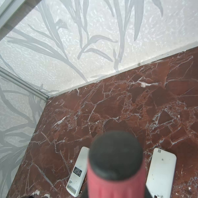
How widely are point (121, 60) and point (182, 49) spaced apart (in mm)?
253

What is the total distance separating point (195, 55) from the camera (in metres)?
0.34

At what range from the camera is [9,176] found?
0.67 metres

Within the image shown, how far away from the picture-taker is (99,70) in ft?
1.98

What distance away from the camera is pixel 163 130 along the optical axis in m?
0.30

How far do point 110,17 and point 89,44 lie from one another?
0.448ft

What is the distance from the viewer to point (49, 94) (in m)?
0.88

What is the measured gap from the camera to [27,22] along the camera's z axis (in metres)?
0.47

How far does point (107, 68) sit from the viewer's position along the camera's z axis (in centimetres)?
57.6

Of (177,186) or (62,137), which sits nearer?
(177,186)

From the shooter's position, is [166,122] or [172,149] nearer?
[172,149]

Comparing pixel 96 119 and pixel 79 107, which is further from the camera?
pixel 79 107

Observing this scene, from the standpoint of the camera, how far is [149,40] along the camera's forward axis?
42.4 cm

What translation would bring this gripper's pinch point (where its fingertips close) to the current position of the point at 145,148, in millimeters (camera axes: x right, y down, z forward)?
(123, 83, 216)

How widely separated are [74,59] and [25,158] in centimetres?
54.7

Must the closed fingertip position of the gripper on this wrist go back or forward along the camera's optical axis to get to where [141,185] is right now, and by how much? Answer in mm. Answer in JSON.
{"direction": "back", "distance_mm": 32}

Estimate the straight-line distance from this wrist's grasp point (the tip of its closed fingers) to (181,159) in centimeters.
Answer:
25.9

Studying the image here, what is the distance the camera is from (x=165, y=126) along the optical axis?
11.86 inches

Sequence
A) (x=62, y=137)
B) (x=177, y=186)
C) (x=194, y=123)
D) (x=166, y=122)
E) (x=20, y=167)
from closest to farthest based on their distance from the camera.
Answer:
(x=177, y=186)
(x=194, y=123)
(x=166, y=122)
(x=62, y=137)
(x=20, y=167)

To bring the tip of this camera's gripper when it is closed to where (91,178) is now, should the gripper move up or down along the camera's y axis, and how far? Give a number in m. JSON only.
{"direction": "up", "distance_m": 0.017}

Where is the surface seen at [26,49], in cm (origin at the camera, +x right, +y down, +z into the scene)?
(-33.6, -21.8, 58.1)

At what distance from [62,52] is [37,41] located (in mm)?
106

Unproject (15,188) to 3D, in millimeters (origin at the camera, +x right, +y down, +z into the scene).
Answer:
(-379, 388, 570)

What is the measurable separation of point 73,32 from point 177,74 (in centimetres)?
42.3

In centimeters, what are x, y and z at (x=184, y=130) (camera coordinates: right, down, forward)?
(22.9, 7.9, 26.9)

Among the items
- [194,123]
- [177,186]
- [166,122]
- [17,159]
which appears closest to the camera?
[177,186]

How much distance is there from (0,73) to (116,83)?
26.24 inches
